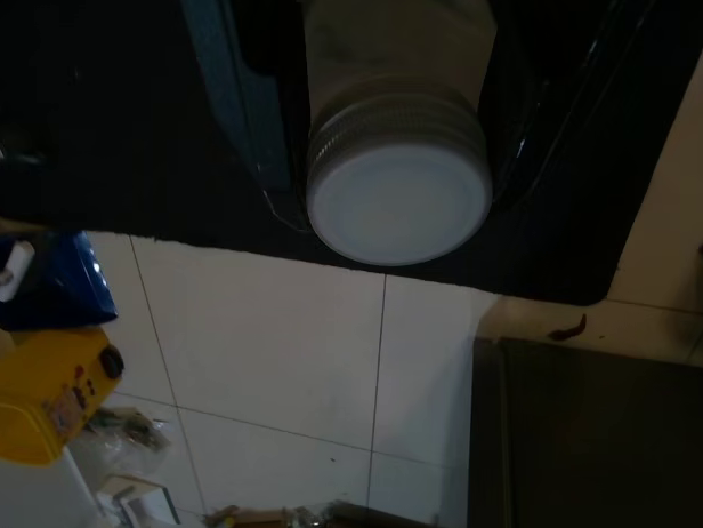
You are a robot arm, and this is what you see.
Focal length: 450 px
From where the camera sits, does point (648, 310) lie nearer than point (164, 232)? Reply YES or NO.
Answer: YES
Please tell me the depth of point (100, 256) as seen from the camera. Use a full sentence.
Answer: The distance between the lens and point (100, 256) is 108.4 cm.
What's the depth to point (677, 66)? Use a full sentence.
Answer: Relative to the camera, point (677, 66) sits at a depth of 62.7 cm.
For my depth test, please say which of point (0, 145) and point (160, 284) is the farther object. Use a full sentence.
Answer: From the camera's viewpoint, the farther of point (0, 145) and point (160, 284) is point (160, 284).
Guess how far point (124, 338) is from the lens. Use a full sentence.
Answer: The distance between the lens and point (124, 338) is 122.2 cm.
